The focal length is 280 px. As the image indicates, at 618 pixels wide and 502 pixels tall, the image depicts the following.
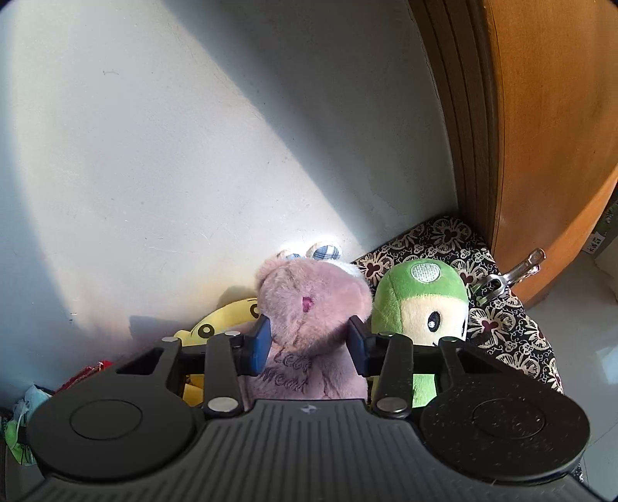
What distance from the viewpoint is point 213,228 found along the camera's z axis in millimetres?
273

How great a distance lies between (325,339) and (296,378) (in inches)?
0.93

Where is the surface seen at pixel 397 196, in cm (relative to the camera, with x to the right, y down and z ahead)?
(9.3, -6.3, 31.1)

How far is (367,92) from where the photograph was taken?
218mm

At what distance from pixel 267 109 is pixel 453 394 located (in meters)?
0.220

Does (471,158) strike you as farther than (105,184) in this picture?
Yes

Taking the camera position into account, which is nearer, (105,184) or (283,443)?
(283,443)

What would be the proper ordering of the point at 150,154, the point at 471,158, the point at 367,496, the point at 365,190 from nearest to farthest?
the point at 367,496, the point at 150,154, the point at 471,158, the point at 365,190

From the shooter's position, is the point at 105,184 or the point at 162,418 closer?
the point at 162,418

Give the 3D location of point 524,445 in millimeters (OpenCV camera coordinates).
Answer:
(41, 38, 35)

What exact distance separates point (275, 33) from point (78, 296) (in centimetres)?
36.9

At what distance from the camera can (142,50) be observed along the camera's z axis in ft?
0.444

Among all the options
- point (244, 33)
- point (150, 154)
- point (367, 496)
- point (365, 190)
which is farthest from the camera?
point (365, 190)

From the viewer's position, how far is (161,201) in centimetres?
23.2

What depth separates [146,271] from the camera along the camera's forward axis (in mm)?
286

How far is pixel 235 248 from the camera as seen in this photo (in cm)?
30.4

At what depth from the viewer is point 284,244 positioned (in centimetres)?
32.2

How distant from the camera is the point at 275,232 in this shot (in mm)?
304

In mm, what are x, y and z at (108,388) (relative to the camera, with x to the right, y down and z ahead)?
(-50, 33, 51)

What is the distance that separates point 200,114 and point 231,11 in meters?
0.084

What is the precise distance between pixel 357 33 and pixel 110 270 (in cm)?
34.1

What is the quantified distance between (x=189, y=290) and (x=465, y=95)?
1.167 feet

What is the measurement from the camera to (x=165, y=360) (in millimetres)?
71
